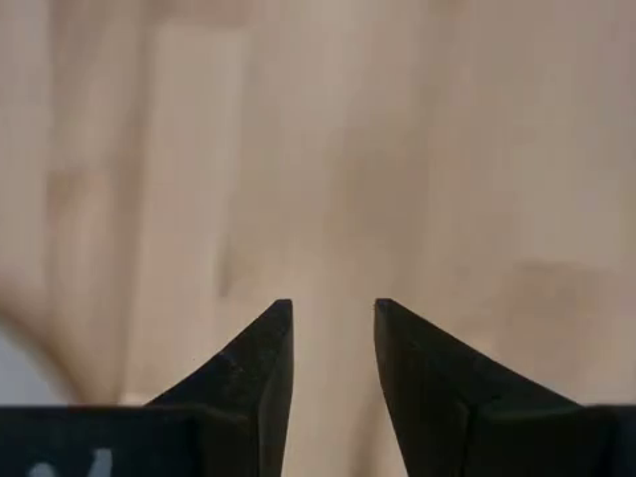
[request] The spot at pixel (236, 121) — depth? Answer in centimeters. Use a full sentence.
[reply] In camera coordinates, the spot at pixel (236, 121) has a depth of 20.1 centimeters.
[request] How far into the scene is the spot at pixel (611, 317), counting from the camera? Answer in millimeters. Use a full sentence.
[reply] The spot at pixel (611, 317) is at a depth of 210 millimeters.
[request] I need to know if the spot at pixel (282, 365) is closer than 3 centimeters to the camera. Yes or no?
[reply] No.
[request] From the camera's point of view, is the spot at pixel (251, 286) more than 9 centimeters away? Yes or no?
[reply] Yes.
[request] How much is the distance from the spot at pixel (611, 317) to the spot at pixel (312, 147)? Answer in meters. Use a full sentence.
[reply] The estimated distance from the spot at pixel (312, 147) to the spot at pixel (611, 317) is 0.165 meters.
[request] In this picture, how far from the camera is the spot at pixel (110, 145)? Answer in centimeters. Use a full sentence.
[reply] The range from the camera to the spot at pixel (110, 145) is 20.7 centimeters.
